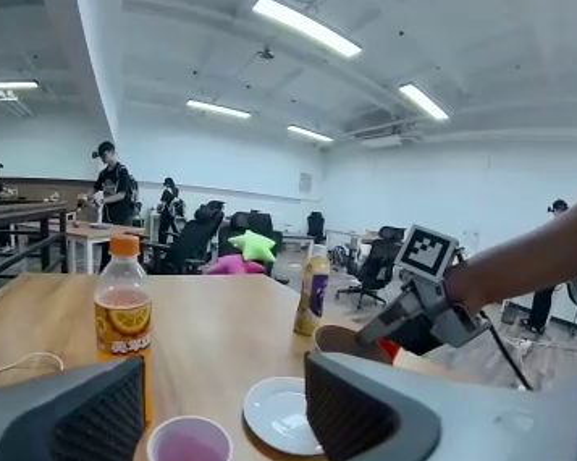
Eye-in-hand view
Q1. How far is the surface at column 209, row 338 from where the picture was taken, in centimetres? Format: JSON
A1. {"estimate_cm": 48.8}

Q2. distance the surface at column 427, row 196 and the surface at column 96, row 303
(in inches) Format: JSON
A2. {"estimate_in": 243.8}

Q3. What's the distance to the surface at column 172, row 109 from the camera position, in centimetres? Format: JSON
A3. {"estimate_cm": 492.8}

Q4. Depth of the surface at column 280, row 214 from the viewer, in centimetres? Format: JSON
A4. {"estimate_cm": 721.4}

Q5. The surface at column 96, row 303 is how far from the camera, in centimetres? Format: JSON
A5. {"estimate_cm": 19.0}

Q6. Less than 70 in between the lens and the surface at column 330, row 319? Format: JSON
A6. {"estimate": true}

